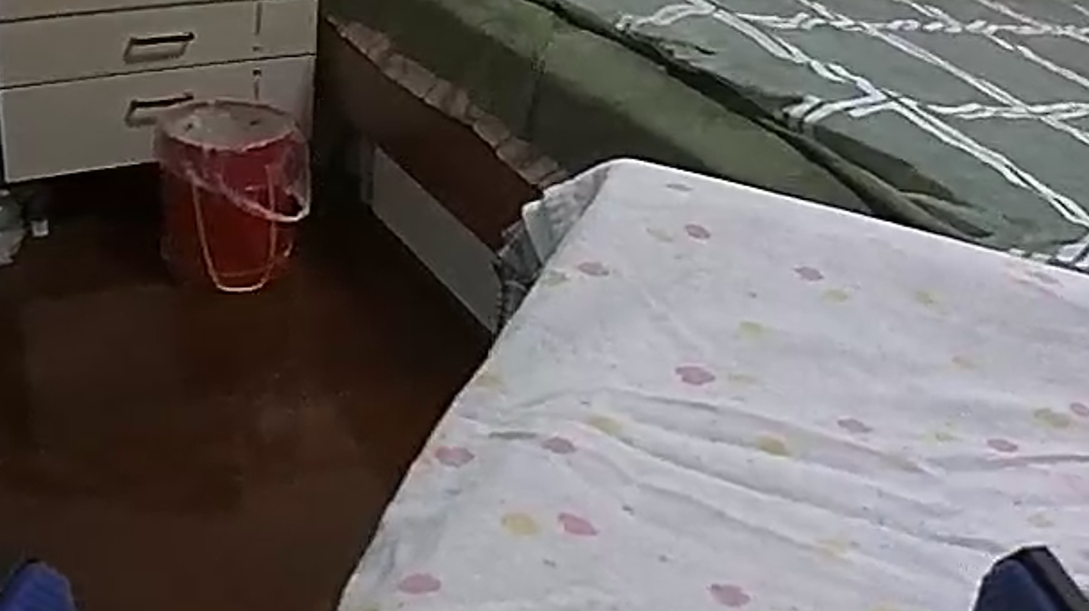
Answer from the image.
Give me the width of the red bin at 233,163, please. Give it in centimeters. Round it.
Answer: It's about 25 cm across.
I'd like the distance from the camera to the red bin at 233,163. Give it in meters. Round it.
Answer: The red bin at 233,163 sits about 1.74 m away.
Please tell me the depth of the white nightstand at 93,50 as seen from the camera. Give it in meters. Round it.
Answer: Roughly 1.73 m.
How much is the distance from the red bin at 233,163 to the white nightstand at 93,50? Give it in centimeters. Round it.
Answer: 32 cm
